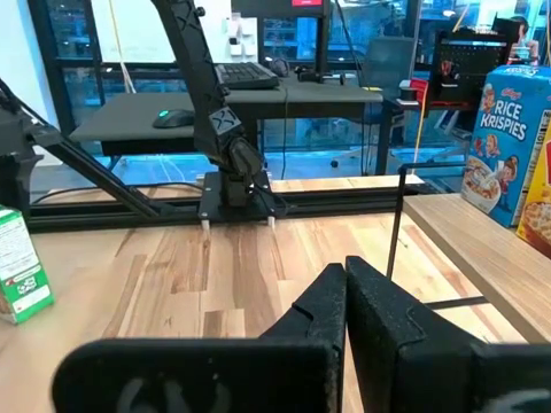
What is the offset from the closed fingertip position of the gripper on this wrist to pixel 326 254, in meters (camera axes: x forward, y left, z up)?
(0.433, -0.055, -0.052)

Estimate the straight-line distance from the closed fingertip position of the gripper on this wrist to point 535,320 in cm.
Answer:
16.5

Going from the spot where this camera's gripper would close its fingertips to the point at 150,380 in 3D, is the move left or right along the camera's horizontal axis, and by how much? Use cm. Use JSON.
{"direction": "left", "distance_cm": 3.4}

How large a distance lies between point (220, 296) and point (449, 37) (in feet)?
6.686

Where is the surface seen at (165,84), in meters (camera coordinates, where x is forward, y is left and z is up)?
(3.131, 0.888, 1.004)

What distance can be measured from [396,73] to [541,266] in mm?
3217

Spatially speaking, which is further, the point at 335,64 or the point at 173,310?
the point at 335,64

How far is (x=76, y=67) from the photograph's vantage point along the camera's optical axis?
3.221 m

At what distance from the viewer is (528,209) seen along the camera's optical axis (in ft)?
0.885

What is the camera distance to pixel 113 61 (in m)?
3.024

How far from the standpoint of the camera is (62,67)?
10.563 ft

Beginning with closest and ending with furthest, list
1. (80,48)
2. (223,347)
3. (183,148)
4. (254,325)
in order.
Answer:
(223,347), (254,325), (183,148), (80,48)

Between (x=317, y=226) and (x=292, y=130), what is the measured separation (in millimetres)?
3050

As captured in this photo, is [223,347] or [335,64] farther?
[335,64]

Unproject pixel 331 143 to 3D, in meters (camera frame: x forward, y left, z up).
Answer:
(3.523, -0.543, 0.602)

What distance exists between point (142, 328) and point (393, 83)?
317.2 cm

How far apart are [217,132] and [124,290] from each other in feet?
0.807

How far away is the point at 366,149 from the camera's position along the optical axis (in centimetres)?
318.1

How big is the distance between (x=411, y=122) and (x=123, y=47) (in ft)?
7.925

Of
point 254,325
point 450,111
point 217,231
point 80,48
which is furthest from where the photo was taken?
point 80,48

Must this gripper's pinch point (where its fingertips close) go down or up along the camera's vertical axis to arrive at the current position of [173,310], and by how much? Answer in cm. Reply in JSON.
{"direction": "down", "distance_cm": 10.1}

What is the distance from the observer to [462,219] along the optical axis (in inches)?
12.30

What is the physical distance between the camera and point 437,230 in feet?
0.983

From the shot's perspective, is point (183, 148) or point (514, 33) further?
point (514, 33)

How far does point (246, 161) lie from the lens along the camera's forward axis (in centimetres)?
57.8

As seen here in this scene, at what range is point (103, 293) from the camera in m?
0.472

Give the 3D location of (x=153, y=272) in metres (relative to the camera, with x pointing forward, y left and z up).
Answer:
(0.509, 0.160, -0.087)
